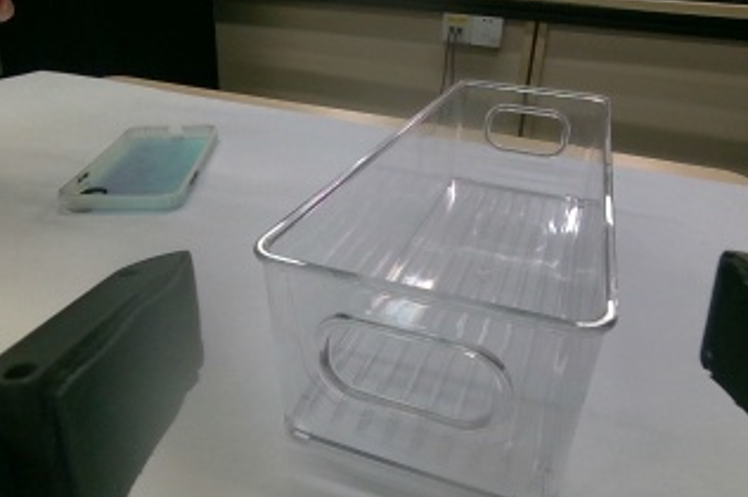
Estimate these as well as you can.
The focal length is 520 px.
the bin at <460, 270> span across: 4.0 inches
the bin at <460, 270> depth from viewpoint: 10.8 inches
